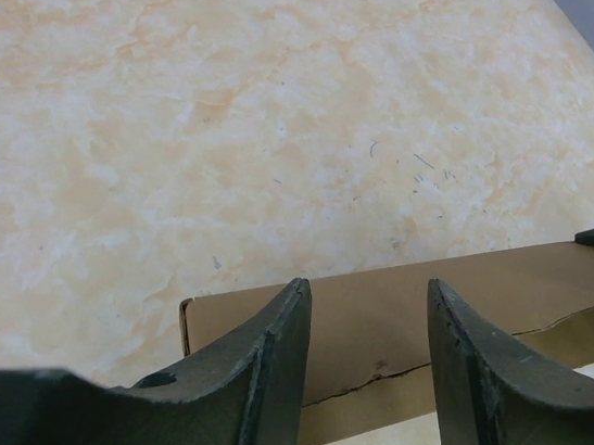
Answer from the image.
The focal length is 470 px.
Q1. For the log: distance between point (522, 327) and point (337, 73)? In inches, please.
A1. roughly 14.6 inches

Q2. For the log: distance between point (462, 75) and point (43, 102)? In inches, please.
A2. roughly 16.4 inches

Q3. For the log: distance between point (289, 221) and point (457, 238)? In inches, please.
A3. roughly 6.3 inches

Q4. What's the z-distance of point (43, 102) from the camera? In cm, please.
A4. roughly 40.6 centimetres

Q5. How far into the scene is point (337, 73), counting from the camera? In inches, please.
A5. roughly 19.2 inches

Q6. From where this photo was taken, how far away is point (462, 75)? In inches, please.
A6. roughly 20.8 inches

